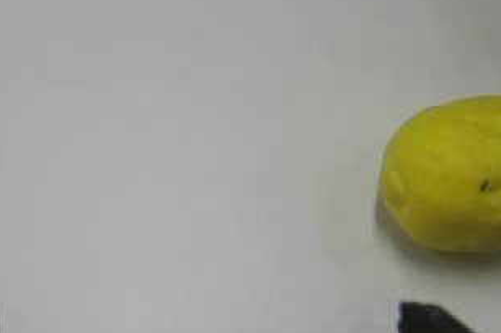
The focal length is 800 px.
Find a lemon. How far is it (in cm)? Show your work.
Pixel: (488, 172)
Endpoints: (489, 97), (489, 250)
Size in the image = 250 - 97 = 153 px
Real size ~ 6.1 cm
Depth = focal length * real size / size in the image = 800 * 6.1 / 153 = 31.9 cm
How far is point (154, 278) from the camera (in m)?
0.349
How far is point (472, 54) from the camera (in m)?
0.390
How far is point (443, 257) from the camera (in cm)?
34.5
